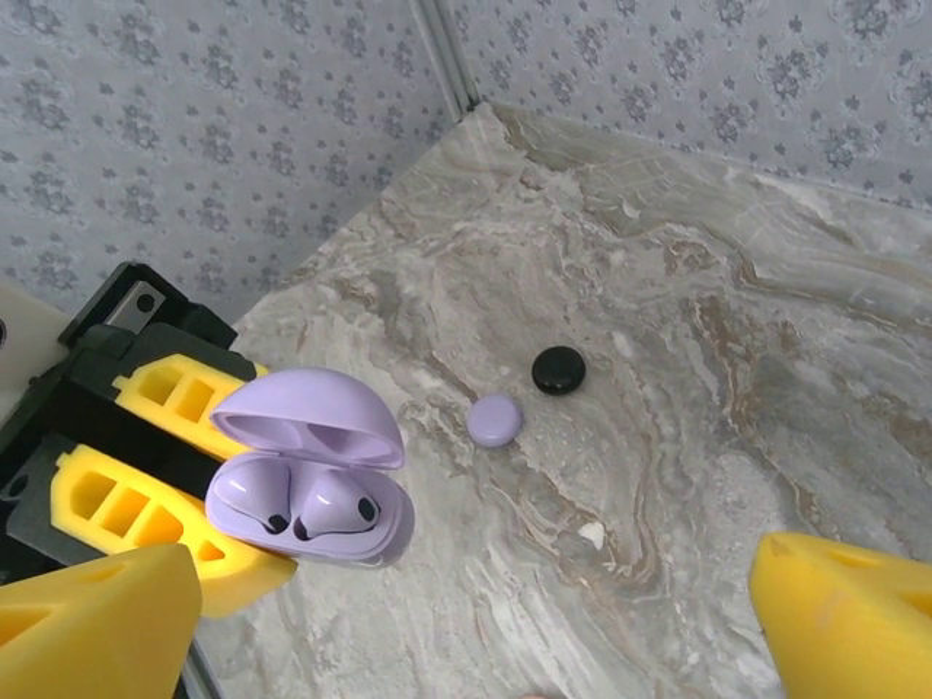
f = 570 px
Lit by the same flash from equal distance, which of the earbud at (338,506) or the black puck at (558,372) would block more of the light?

The black puck.

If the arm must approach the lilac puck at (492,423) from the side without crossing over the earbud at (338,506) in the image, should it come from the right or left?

Right.

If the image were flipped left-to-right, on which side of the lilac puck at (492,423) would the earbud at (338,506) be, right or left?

Right.

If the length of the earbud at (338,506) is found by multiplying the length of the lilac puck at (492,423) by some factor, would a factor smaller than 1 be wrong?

No.

